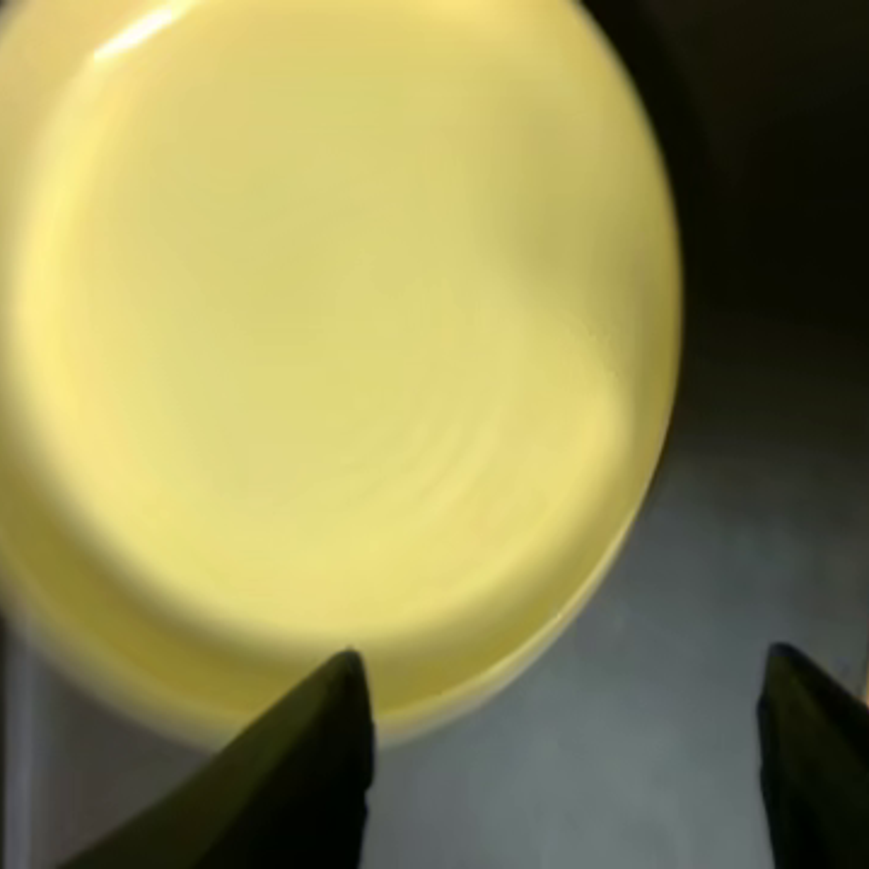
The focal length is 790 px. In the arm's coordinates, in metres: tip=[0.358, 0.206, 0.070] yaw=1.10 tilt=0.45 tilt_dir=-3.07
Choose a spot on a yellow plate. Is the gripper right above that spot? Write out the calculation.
Yellow plate: at (298, 281)
Where the gripper would land: (637, 579)
Error right in the image: about -0.078 m
Error up in the image: about 0.066 m
Image right, in the arm's axes = (cos(yaw), sin(yaw)) = (cos(1.10), sin(1.10)) = (0.454, 0.891)
Image up, in the arm's axes = (-sin(yaw), cos(yaw)) = (-0.891, 0.454)
Move = error right * image right + error up * image up = -0.078 * (0.454, 0.891) + 0.066 * (-0.891, 0.454) = (-0.094, -0.040) m
New position = tip + move = (0.358, 0.206) + (-0.094, -0.040) = (0.264, 0.166) m
Length of the move = sqrt((-0.094)^2 + (-0.040)^2) = 0.102 m
Lined up (within 0.02 m)? 0.102 >= 0.02, so no
